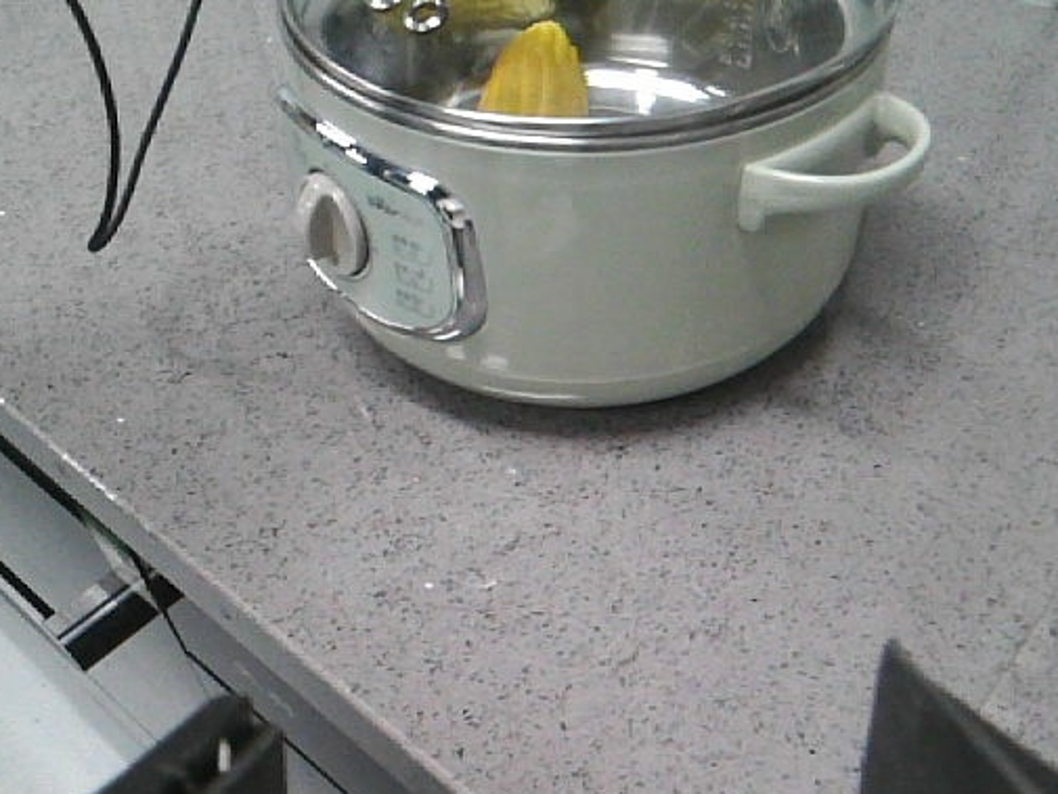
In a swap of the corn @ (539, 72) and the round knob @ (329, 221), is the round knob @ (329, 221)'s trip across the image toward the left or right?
right
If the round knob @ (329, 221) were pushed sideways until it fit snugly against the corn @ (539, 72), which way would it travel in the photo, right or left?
right
